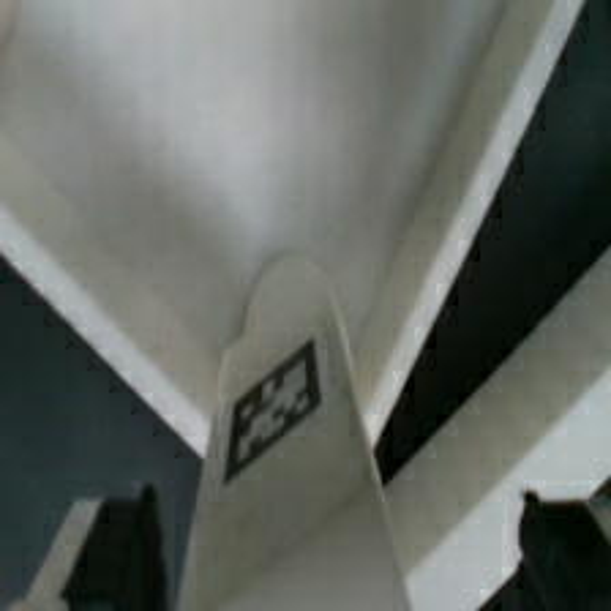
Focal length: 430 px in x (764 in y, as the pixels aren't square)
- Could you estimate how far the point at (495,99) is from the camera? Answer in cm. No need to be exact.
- approx. 12 centimeters
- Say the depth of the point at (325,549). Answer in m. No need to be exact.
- approx. 0.06 meters
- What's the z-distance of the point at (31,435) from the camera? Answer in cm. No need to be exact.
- approx. 15 centimeters
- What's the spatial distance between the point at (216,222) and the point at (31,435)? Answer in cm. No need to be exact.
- approx. 8 centimeters
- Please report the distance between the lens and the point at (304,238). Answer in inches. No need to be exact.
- approx. 6 inches
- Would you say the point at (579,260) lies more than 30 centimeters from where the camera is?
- no
